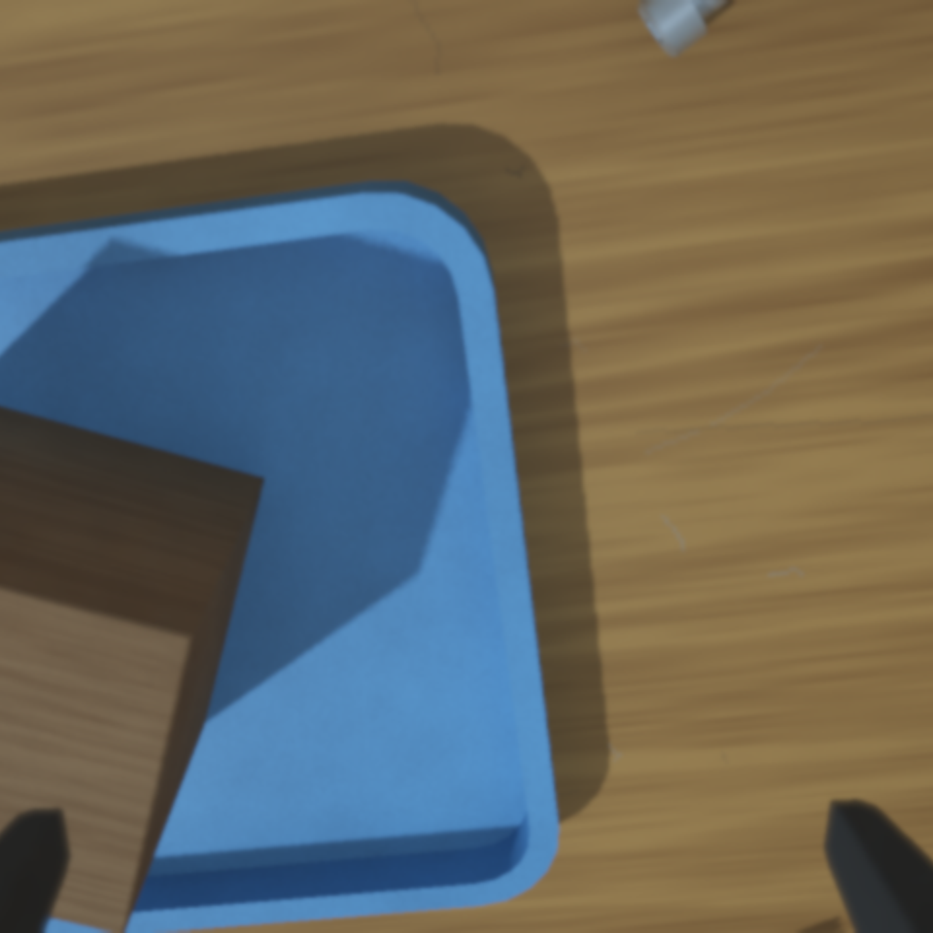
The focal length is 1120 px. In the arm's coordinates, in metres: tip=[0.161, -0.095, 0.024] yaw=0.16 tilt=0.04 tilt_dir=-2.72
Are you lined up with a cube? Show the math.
Cube: at (0, 650)
Where the gripper would land: (463, 427)
Gap right in the image ≈ -0.059 m
Gap up in the image ≈ -0.012 m
Image right, in the arm's axes = (cos(yaw), sin(yaw)) = (cos(0.16), sin(0.16)) = (0.987, 0.159)
Image up, in the arm's axes = (-sin(yaw), cos(yaw)) = (-0.159, 0.987)
Move = gap right × image right + gap up × image up = -0.059 × (0.987, 0.159) + (-0.012) × (-0.159, 0.987) = (-0.056, -0.021) m
New position = tip + move = (0.161, -0.095) + (-0.056, -0.021) = (0.105, -0.116) m
Length of the move = √((-0.056)² + (-0.021)²) = 0.060 m
Lined up (within 0.02 m)? 0.060 ≥ 0.02, so no
